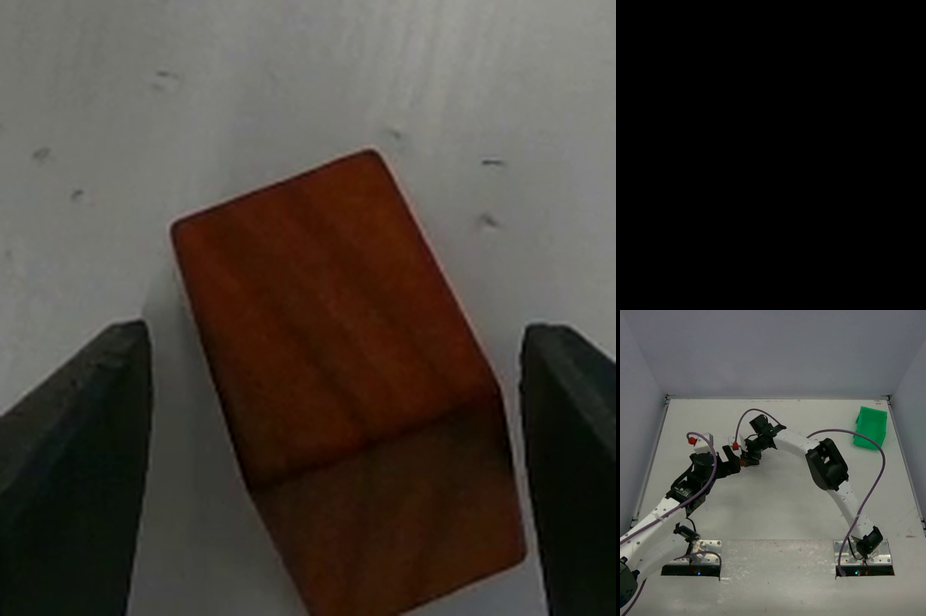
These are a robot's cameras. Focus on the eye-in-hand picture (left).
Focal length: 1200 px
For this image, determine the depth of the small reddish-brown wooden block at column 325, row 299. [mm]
That's 143 mm.
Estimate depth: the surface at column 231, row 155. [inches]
Looks like 6.6 in.
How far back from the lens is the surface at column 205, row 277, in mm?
It's roughly 143 mm from the lens.
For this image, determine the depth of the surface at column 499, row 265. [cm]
The camera is 17.1 cm from the surface at column 499, row 265.
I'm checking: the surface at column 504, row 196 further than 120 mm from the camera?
yes
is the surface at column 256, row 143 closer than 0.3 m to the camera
yes
